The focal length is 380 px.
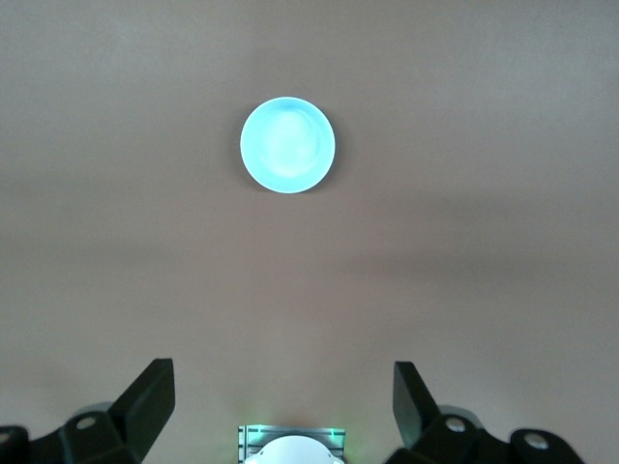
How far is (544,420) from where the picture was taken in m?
0.676

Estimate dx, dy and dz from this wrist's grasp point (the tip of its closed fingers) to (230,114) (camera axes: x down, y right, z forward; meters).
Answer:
(-0.219, -0.098, 0.335)

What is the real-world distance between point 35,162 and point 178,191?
0.199 meters

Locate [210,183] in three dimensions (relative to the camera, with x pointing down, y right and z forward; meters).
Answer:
(-0.071, -0.144, 0.529)

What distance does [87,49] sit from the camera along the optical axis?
0.471 meters

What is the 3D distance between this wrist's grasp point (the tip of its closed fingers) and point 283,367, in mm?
498

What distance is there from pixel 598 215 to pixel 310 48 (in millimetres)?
480

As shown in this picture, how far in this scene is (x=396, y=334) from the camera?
2.012 feet

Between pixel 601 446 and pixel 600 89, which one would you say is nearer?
pixel 600 89

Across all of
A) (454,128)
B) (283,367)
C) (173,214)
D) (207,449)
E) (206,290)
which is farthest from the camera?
(207,449)

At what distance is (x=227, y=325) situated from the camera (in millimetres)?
603

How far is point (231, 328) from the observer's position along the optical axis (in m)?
0.605

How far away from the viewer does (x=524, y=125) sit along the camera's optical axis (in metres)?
0.507

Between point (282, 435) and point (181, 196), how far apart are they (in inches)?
18.64

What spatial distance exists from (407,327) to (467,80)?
377 mm

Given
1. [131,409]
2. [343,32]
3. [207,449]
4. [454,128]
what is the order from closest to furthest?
1. [131,409]
2. [343,32]
3. [454,128]
4. [207,449]

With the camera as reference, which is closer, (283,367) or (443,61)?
(443,61)

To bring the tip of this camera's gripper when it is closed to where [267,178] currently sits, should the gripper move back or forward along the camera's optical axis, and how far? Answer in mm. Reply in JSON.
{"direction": "forward", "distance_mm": 344}

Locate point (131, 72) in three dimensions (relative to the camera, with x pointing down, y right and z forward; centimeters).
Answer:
(-20.9, -23.4, 48.0)

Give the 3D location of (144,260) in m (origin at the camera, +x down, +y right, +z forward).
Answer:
(0.041, -0.253, 0.565)

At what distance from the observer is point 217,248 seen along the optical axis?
56.0 centimetres

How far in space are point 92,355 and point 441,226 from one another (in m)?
0.600

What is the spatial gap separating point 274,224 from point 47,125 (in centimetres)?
33.3

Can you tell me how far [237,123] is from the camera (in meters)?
0.503

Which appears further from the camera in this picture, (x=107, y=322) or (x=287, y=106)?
(x=107, y=322)

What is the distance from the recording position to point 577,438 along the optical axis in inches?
27.15

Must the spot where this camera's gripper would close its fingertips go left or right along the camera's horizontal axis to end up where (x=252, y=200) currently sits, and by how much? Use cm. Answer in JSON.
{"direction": "left", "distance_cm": 7.4}
